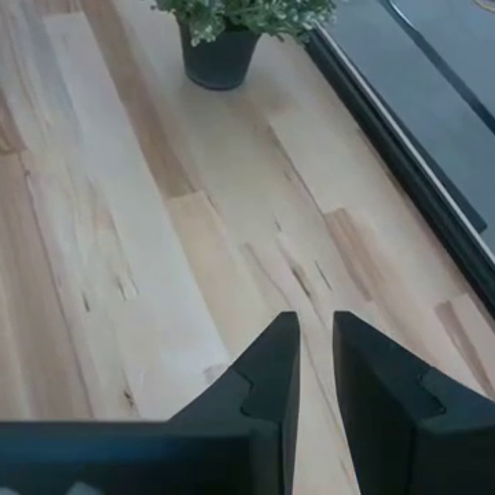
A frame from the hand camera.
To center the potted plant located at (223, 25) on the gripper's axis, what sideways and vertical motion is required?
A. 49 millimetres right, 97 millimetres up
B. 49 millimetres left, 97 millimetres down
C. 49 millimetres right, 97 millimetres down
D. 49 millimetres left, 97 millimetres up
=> D
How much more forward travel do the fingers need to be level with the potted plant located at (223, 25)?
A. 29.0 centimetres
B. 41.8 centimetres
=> A
